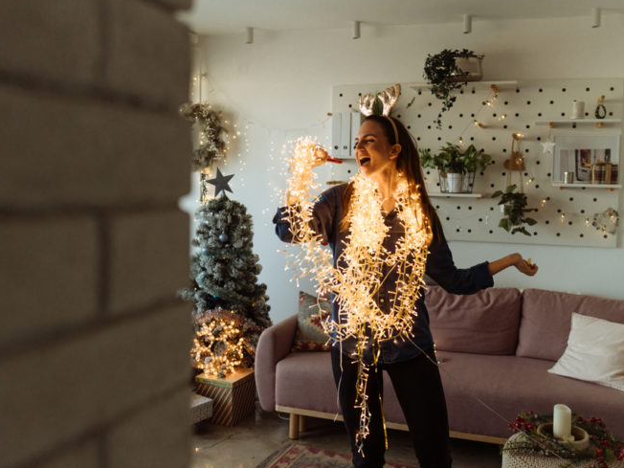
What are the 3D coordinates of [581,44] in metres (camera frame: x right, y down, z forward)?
(1.90, -1.34, 3.88)

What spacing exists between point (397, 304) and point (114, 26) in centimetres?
167

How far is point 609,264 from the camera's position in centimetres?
392

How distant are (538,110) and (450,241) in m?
1.15

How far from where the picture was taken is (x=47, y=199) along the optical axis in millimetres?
341

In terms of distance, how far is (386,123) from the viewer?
2.01 meters

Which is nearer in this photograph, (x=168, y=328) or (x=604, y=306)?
(x=168, y=328)

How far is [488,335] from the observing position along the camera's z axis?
12.1 ft

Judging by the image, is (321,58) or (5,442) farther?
(321,58)

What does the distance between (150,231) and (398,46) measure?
4.22 m

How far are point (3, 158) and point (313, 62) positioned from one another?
4.50 meters

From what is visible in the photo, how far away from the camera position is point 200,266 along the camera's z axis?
4012mm

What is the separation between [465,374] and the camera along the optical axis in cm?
327

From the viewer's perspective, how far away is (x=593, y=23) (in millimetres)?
3707

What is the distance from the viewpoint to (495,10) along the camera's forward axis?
3.83m

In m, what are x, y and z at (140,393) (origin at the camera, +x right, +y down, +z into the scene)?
(-0.12, 0.12, 0.43)

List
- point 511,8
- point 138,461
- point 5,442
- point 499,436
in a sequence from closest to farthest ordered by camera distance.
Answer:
point 5,442
point 138,461
point 499,436
point 511,8

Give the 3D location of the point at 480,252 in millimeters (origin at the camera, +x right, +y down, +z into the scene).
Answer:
(1270, 137, 4234)

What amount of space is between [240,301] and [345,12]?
2158 millimetres

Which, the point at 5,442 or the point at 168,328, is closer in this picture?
the point at 5,442

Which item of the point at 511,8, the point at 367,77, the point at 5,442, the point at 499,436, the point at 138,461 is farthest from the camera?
the point at 367,77

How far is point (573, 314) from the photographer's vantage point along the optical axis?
3499 millimetres

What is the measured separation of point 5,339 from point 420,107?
4.21 meters
